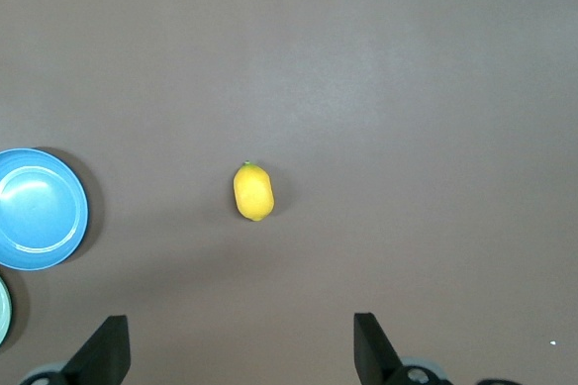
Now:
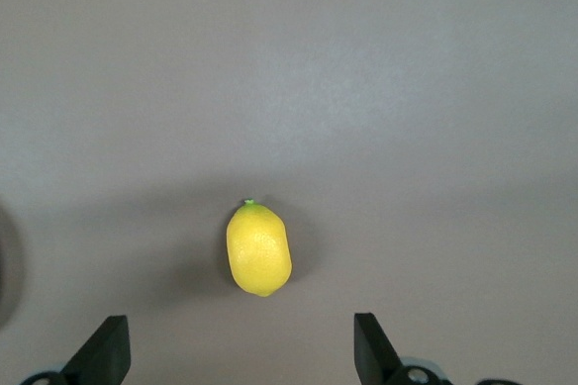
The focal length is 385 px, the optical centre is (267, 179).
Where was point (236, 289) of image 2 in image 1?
[239, 220]
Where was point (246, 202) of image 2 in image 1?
[245, 163]
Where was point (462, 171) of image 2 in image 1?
[381, 143]
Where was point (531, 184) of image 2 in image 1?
[426, 151]
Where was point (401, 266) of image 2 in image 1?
[344, 204]
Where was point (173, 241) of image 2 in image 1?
[200, 190]
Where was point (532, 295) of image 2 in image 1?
[429, 222]
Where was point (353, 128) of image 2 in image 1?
[312, 116]
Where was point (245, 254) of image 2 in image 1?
[245, 194]
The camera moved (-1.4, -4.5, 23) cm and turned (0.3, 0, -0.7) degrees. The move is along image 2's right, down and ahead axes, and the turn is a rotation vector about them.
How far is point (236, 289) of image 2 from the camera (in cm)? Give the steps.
Same point in image 1: (239, 220)
Lens distortion: small
With the camera's turn undone = (239, 220) rotated by (-0.3, 0, 0.7) degrees = (238, 222)
Parallax in y = 222 - 289 = -67 px
Pixels from centre = 222 - 179 = 43 px
Depth = (focal length * move down - pixels from centre * move ahead) / parallax = (385 * (-4.5) - 43 * 23) / (-67) = (-1732.5 - 989) / (-67) = -2721.5 / (-67) = 40.6 cm
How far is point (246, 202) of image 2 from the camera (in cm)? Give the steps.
Same point in image 1: (245, 163)
Lens distortion: small
With the camera's turn undone = (245, 163) rotated by (-0.3, 0, 0.7) degrees = (245, 165)
Parallax in y = 165 - 202 = -37 px
Pixels from centre = 165 - 179 = -14 px
Depth = (focal length * move down - pixels from centre * move ahead) / parallax = (385 * (-4.5) - (-14) * 23) / (-37) = (-1732.5 - (-322)) / (-37) = -1410.5 / (-37) = 38.1 cm
